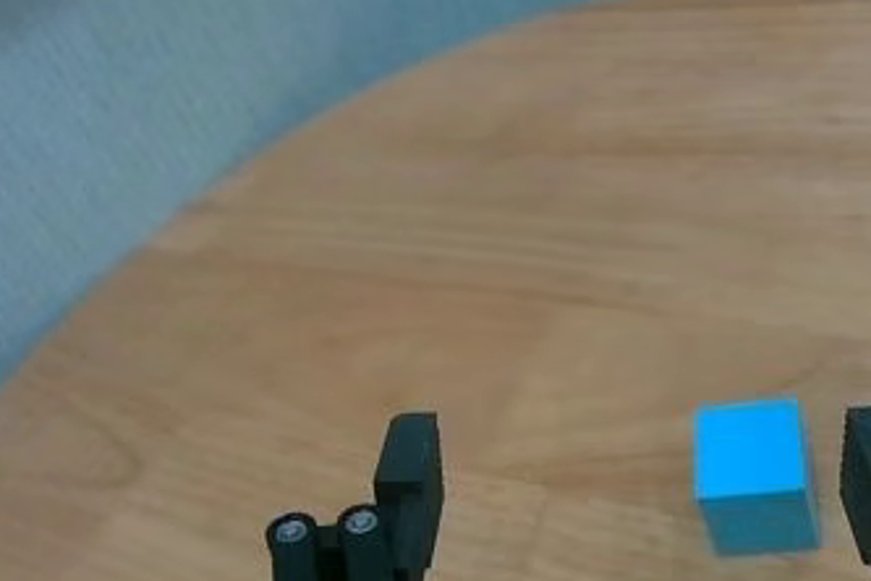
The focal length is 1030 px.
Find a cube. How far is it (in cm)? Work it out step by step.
Position in the image: (754, 482)
Edge pixels: (747, 405), (761, 551)
Size in the image = √((761 - 747)² + (551 - 405)²) = 147 px
Actual size ≈ 4.0 cm
Depth = focal length · actual size / size in the image = 1030 · 4.0 / 147 = 28.0 cm
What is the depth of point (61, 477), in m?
0.399
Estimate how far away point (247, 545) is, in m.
0.348
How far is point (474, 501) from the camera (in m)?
0.335
